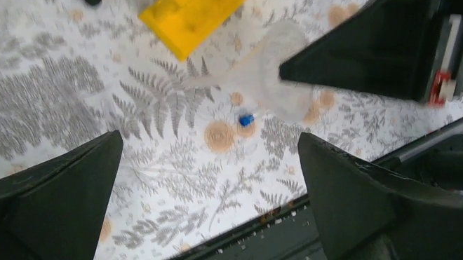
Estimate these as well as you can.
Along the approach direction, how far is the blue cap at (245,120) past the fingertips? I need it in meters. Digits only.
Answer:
0.152
